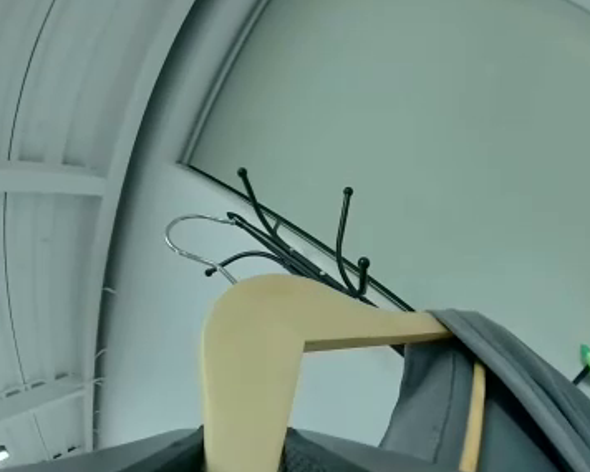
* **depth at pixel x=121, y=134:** 113 cm
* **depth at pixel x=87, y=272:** 129 cm
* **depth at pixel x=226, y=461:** 7 cm
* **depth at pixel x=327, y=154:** 105 cm
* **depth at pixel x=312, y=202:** 106 cm
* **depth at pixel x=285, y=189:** 112 cm
